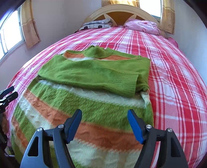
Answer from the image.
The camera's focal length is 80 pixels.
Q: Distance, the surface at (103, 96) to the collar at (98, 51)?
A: It comes to 192 millimetres.
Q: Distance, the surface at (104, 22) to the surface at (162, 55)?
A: It comes to 1263 millimetres.
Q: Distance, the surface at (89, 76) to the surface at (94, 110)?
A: It comes to 87 millimetres.
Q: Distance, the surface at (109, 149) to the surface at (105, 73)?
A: It comes to 158 millimetres.
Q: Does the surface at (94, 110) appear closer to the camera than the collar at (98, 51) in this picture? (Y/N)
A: Y
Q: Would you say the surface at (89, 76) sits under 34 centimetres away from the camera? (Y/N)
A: Y
